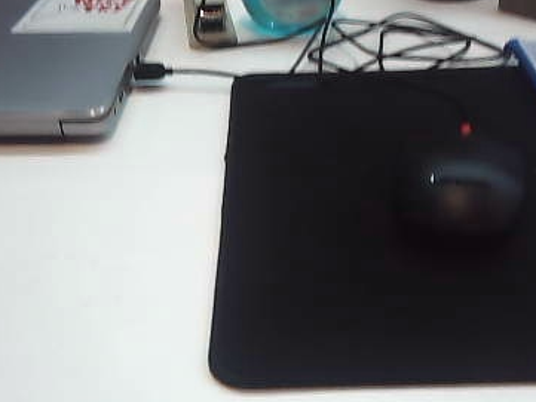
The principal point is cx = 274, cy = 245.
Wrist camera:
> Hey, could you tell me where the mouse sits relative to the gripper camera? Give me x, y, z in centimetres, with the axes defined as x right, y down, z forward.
8.7, -2.7, 31.1
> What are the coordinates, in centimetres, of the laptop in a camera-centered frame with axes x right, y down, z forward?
-16.1, -12.0, 45.4
